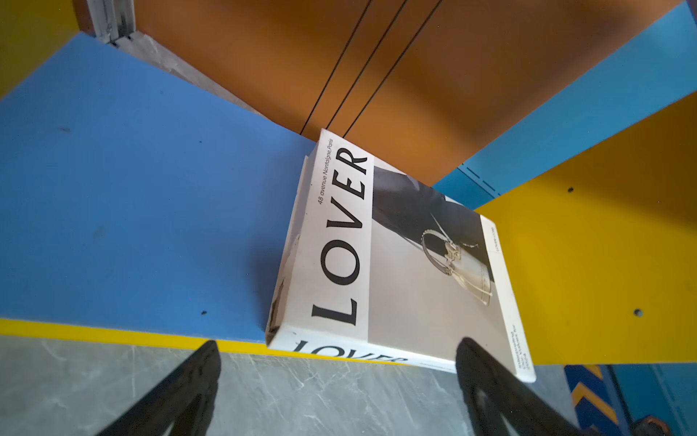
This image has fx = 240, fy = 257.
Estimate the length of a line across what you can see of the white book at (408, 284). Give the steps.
Actual size ~ 17.8 cm
Edges: (399, 362), (422, 183)
Size in pixels = sqrt((422 - 399)**2 + (362 - 183)**2) = 180 px
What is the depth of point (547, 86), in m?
0.336
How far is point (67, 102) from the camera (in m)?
0.175
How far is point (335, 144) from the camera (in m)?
0.240
